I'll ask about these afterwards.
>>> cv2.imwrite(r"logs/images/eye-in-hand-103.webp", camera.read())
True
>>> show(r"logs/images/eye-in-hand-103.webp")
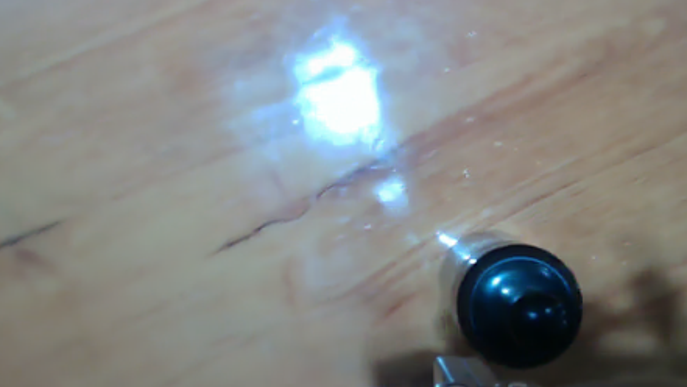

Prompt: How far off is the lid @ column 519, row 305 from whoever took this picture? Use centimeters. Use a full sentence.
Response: From the lens, the lid @ column 519, row 305 is about 32.7 cm away.

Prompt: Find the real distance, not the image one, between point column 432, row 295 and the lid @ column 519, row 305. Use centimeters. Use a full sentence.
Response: Going straight from point column 432, row 295 to the lid @ column 519, row 305 covers 15.4 cm.

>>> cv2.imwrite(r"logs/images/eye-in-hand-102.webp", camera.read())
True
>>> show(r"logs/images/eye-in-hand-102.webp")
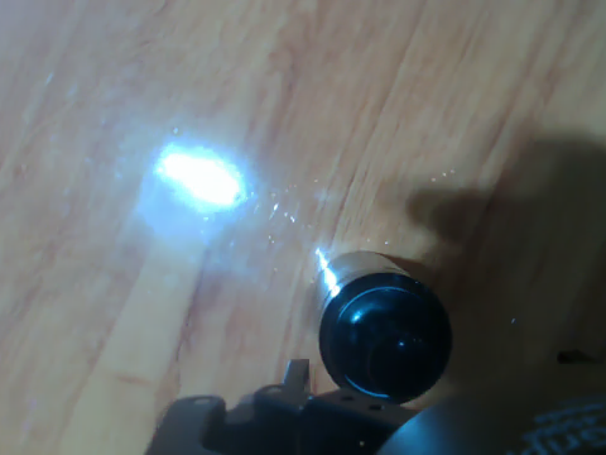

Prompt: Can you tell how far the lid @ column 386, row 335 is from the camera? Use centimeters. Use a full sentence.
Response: The depth of the lid @ column 386, row 335 is 23.4 cm.

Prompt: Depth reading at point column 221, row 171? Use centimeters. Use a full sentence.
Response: By my estimate, point column 221, row 171 is 37.7 cm from the camera.

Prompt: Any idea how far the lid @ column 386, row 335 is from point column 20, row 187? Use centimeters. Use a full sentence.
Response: The direct distance between the lid @ column 386, row 335 and point column 20, row 187 works out to 26.6 cm.

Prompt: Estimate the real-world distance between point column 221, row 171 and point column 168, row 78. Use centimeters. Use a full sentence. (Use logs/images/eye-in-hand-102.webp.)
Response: In the real scene, point column 221, row 171 and point column 168, row 78 are separated by 6.7 cm, point to point.

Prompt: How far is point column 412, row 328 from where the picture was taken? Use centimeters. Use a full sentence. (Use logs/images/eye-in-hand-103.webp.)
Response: In camera coordinates, point column 412, row 328 has a depth of 48.0 cm.

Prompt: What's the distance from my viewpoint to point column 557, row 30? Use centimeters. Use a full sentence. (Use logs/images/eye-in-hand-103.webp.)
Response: The camera is separated from point column 557, row 30 by 47.1 cm.

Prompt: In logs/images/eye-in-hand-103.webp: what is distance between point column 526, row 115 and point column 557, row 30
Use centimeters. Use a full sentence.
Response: The distance from point column 526, row 115 to point column 557, row 30 is 5.8 cm.

